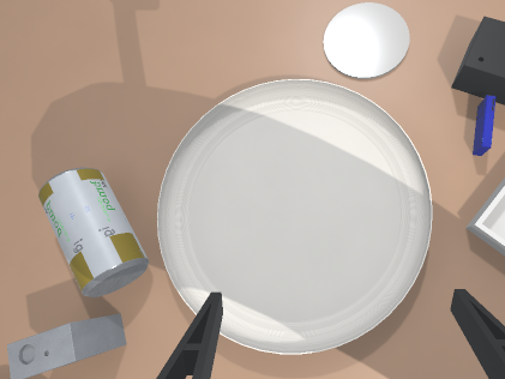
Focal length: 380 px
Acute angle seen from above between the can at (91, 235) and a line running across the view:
58°
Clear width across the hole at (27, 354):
1.6 cm
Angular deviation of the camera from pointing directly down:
19°
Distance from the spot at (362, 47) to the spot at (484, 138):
16.5 cm
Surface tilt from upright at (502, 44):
90°
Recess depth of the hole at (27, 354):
0.4 cm
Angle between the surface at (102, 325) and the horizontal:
90°
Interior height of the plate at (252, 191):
2.5 cm
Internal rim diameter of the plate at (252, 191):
27.1 cm
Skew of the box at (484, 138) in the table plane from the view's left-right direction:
77°
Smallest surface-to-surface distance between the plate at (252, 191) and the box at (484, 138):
5.7 cm
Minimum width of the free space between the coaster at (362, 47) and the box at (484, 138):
9.4 cm
